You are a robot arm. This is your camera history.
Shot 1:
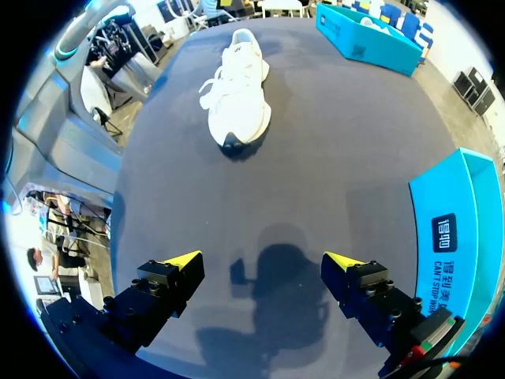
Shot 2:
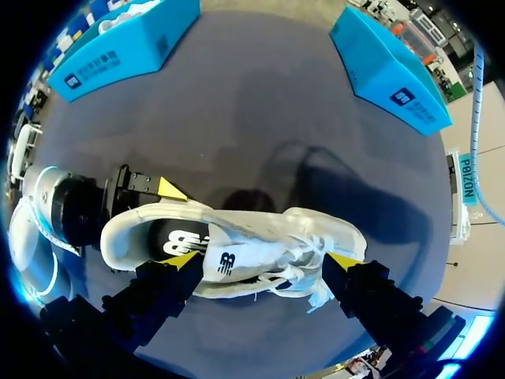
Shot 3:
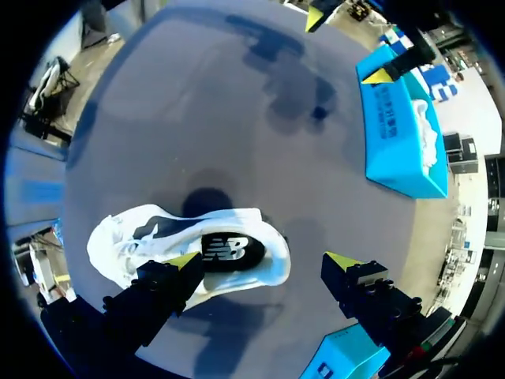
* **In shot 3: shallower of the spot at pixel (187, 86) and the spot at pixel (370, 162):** The spot at pixel (187, 86)
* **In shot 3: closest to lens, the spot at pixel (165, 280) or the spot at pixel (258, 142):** The spot at pixel (165, 280)
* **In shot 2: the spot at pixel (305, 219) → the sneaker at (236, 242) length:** 3.0in
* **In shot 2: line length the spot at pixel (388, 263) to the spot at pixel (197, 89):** 19.3in
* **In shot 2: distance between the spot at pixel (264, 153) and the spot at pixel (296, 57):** 9.8in
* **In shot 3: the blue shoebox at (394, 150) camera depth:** 9.4in
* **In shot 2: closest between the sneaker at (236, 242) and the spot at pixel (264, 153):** The sneaker at (236, 242)
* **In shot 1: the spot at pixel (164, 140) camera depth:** 11.9in
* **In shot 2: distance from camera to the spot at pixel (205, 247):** 6.5in
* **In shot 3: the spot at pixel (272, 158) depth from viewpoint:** 10.1in
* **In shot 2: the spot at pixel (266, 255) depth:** 4.6in
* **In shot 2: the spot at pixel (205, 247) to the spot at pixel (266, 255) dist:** 3.1in
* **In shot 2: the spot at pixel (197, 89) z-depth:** 8.5in
